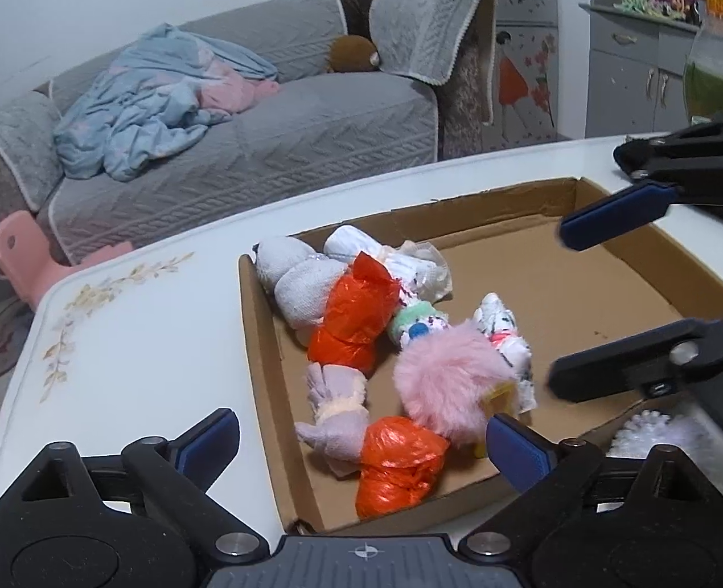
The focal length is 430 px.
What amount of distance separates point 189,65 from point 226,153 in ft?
1.673

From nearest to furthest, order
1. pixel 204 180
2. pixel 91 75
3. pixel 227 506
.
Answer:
1. pixel 227 506
2. pixel 204 180
3. pixel 91 75

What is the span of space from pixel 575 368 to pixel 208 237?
42.9 centimetres

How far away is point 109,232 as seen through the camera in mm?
1016

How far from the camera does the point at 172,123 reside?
1.059 metres

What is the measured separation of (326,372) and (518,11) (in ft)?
5.412

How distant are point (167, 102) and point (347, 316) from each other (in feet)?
3.681

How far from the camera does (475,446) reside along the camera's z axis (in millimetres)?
219

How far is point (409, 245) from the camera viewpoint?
1.037ft

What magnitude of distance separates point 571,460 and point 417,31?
4.271 ft

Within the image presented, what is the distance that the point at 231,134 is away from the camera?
43.00 inches

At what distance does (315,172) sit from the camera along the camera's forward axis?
1165 millimetres

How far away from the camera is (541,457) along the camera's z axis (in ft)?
0.342

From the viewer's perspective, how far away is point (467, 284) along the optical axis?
0.335m

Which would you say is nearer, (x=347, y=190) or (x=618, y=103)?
(x=347, y=190)

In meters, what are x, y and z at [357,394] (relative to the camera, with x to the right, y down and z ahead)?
(-0.002, 0.055, 0.231)

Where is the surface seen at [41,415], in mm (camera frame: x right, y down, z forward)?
(-282, 100, 285)

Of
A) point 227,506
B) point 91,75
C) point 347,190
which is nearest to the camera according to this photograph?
point 227,506

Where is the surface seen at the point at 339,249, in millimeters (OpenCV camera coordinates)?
(-17, -34, 327)

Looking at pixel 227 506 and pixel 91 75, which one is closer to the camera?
pixel 227 506

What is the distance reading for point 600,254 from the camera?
34.9 cm

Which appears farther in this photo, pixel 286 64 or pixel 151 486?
pixel 286 64

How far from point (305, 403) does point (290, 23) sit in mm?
1605
